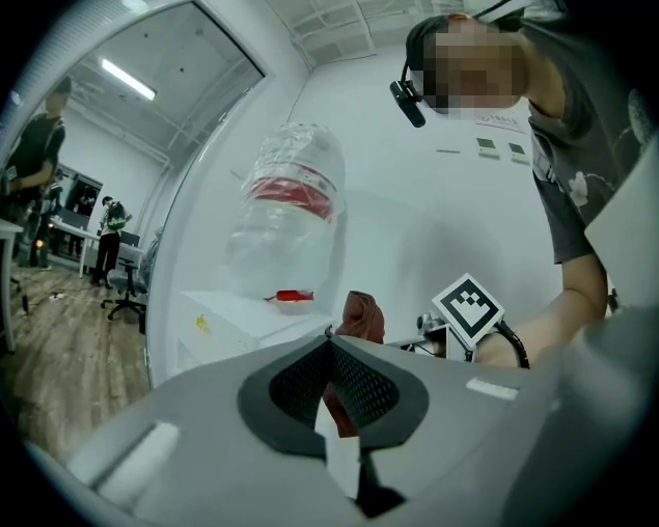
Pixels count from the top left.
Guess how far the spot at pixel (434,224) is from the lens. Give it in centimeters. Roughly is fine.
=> 37
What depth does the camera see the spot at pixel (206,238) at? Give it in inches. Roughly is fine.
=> 25
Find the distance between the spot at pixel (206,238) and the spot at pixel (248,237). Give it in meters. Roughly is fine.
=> 0.58
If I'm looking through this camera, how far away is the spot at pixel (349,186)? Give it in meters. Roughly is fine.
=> 0.50
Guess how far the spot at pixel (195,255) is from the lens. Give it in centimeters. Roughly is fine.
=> 61
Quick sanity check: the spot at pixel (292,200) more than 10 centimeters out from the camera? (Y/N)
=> Y.
